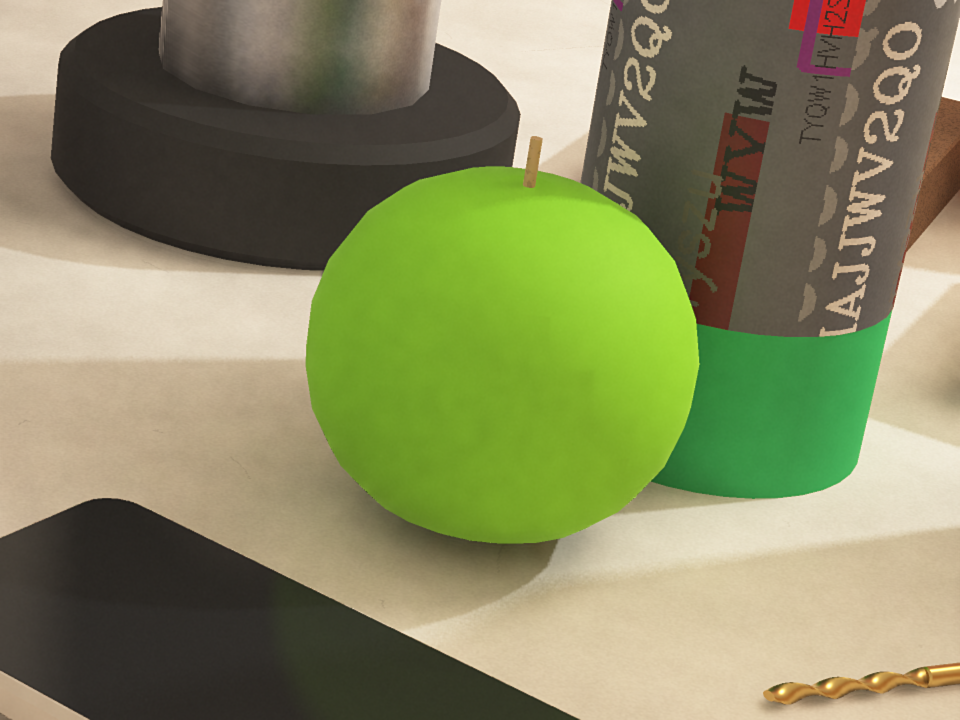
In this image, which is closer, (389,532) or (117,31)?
(389,532)

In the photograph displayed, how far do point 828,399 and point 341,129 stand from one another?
16.0cm

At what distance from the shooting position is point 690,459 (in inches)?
21.78

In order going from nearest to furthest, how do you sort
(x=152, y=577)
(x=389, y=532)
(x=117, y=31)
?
(x=152, y=577)
(x=389, y=532)
(x=117, y=31)

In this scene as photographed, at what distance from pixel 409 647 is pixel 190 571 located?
4.6 cm

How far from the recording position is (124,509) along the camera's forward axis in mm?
492

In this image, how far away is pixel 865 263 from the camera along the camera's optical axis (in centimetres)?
54.3

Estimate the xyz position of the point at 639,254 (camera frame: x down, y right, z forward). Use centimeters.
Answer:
(-2.1, 3.2, 49.4)

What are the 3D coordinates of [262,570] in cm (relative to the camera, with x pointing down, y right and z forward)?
(4.1, -4.2, 47.8)

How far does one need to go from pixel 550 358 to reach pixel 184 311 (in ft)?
0.518

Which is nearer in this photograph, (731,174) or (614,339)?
(614,339)

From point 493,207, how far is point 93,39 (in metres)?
0.228

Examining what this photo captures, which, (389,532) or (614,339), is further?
(389,532)

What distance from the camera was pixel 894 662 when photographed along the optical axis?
0.498 metres

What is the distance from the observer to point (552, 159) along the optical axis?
755 mm

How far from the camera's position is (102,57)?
669mm

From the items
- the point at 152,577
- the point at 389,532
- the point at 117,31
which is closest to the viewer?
the point at 152,577

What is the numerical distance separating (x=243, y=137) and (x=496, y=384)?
0.176 meters

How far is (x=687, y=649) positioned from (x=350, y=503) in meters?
0.082

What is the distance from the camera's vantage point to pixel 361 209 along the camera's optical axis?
0.637 metres

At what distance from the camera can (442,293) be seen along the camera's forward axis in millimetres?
479

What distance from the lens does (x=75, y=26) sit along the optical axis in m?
0.809

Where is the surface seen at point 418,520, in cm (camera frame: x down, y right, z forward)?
(3.3, -1.2, 50.3)
